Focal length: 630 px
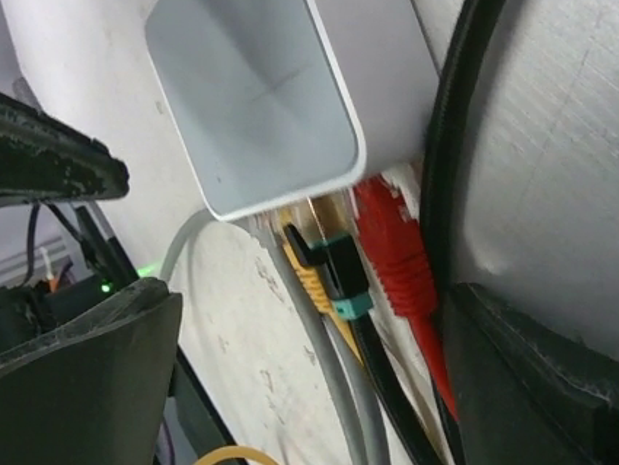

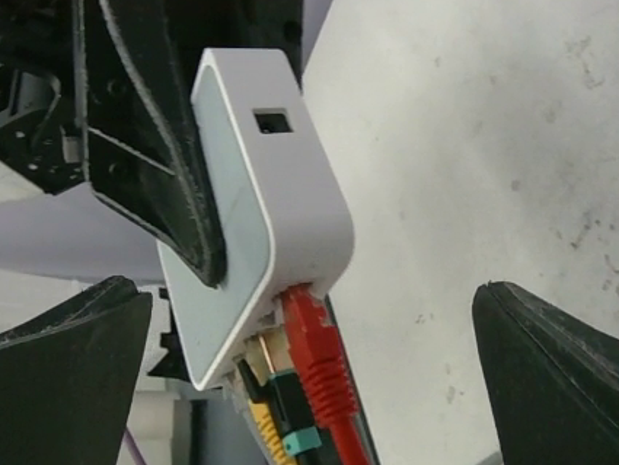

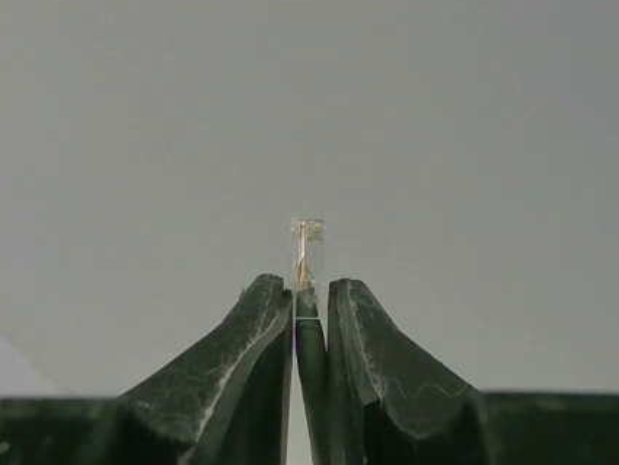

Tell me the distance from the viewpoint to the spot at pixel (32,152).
55cm.

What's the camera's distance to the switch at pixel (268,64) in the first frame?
14cm.

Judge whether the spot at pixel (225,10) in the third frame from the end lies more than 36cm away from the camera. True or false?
False.

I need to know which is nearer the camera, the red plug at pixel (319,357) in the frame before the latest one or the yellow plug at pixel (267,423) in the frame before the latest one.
The red plug.

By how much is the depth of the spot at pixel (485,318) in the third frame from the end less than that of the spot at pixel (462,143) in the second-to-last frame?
32cm.

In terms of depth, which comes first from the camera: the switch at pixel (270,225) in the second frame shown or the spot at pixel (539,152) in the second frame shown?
The switch at pixel (270,225) in the second frame shown.

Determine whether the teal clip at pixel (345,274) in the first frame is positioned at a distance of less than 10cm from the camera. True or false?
False.

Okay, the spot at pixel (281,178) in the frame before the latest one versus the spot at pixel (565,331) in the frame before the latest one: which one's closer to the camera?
The spot at pixel (565,331) in the frame before the latest one.

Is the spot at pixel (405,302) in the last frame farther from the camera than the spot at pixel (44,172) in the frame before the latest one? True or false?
True.

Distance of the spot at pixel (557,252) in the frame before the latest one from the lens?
35cm.

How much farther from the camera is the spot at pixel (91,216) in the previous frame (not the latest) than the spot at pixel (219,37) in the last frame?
45cm.

